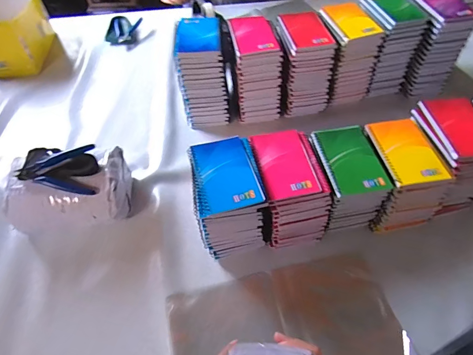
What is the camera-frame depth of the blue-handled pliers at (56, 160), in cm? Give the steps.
Edge pixels: (17, 170), (97, 170)
True span across the view ≈ 13.1 cm
Apparent span = 97 - 17 = 80 px
Focal length ≈ 320 px
Distance = focal length · true span / apparent span = 320 · 13.1 / 80 = 52.4 cm
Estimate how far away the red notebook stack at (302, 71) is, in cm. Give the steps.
Edge pixels: (304, 12), (312, 114)
True span across the view ≈ 22.7 cm
Apparent span = √((312 - 304)² + (114 - 12)²) = 102 px
Distance = focal length · true span / apparent span = 320 · 22.7 / 102 = 71.2 cm
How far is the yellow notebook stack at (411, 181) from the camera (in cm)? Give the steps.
Edge pixels: (409, 118), (409, 226)
True span across the view ≈ 18.9 cm
Apparent span = 226 - 118 = 108 px
Distance = focal length · true span / apparent span = 320 · 18.9 / 108 = 56.0 cm
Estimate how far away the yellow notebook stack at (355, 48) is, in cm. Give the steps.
Edge pixels: (348, 2), (360, 99)
True span across the view ≈ 23.1 cm
Apparent span = √((360 - 348)² + (99 - 2)²) = 98 px
Distance = focal length · true span / apparent span = 320 · 23.1 / 98 = 75.4 cm
